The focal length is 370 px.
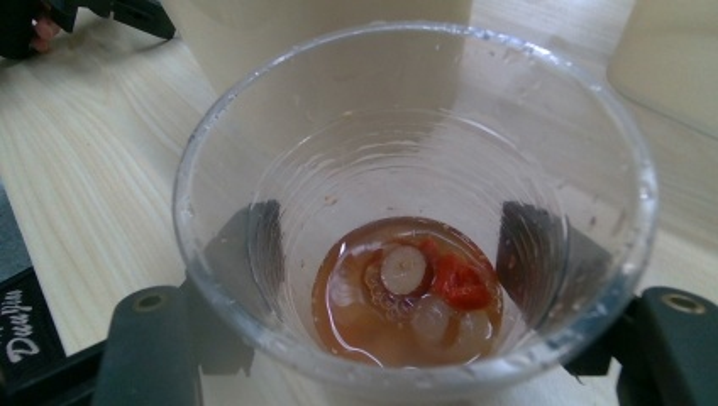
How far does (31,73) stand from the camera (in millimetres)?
280

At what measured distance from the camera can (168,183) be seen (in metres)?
0.194

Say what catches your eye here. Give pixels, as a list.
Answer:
- clear plastic cup (415, 210)

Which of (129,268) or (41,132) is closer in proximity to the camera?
(129,268)

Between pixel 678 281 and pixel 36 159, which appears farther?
pixel 36 159

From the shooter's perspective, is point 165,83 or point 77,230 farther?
point 165,83

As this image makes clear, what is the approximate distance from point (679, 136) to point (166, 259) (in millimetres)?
244

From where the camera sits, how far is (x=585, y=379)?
11.5 centimetres

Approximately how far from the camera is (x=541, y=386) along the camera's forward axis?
0.396 feet

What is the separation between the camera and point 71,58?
0.287 metres

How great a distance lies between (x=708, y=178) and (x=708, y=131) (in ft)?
0.089

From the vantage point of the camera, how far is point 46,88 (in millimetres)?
266

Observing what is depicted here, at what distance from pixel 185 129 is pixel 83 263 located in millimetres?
90

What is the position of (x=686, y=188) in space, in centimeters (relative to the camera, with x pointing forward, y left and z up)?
(15.4, -13.8, 0.6)

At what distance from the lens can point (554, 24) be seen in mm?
236

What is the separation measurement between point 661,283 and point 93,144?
0.962ft

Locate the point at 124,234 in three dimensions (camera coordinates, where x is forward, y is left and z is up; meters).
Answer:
(0.179, 0.114, -0.016)

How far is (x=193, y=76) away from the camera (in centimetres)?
25.1
